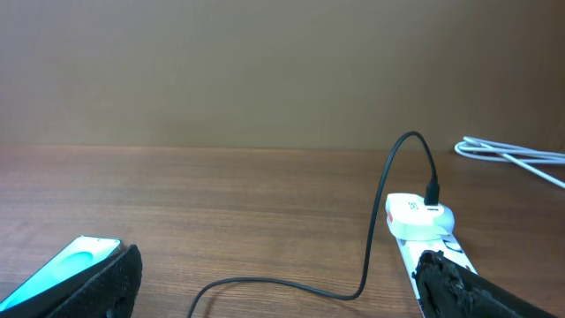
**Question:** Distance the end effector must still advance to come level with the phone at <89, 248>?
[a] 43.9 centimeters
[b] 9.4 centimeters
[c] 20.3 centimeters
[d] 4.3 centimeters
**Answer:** [c] 20.3 centimeters

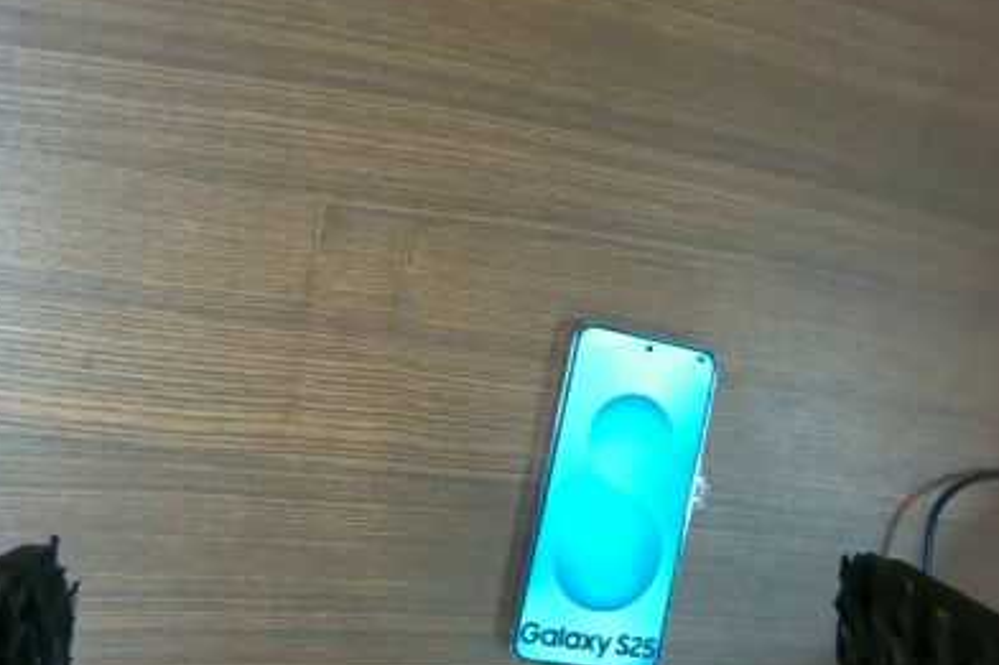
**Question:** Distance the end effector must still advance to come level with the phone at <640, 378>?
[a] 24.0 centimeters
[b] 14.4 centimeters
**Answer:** [a] 24.0 centimeters

